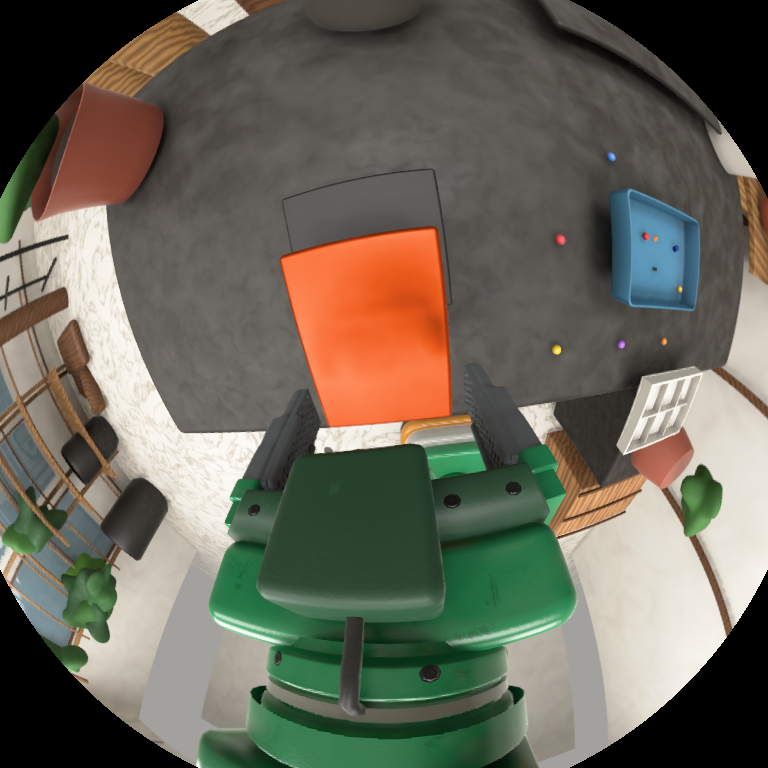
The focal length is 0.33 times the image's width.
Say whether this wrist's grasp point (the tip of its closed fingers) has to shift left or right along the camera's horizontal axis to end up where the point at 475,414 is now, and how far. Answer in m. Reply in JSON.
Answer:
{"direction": "right", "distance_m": 0.047}

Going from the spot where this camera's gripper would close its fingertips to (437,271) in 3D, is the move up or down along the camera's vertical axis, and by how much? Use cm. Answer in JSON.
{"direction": "up", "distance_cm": 8.0}

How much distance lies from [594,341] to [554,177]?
0.225 meters

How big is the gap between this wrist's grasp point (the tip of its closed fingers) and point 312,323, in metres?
0.076

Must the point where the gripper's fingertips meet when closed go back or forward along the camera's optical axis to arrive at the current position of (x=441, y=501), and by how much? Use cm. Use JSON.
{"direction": "back", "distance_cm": 9.5}

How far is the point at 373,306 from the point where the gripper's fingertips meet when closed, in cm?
6.1

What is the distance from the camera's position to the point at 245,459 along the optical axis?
1.539 m

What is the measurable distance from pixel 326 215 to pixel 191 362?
313 millimetres

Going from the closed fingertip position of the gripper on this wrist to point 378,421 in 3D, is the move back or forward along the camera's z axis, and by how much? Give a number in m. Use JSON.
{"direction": "forward", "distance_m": 0.058}

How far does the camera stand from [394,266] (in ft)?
0.503

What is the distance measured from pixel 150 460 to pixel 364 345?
2993 millimetres

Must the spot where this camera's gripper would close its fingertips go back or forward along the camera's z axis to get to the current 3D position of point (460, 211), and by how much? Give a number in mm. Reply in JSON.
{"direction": "forward", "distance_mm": 61}

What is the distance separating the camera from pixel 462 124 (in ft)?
0.539

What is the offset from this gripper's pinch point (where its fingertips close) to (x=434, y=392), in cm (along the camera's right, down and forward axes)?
(3.7, -0.1, 4.1)

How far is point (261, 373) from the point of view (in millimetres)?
331

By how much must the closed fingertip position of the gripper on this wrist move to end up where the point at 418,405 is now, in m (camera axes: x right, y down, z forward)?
(0.026, 0.010, 0.048)

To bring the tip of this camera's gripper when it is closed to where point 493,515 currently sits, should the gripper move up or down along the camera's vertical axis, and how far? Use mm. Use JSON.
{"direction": "down", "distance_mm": 26}

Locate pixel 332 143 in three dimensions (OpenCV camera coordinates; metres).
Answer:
(-0.055, -0.257, 0.185)

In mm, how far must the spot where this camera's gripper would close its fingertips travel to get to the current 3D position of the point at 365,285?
74

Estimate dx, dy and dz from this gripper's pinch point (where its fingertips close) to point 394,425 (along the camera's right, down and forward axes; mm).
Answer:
(51, 204, 1140)
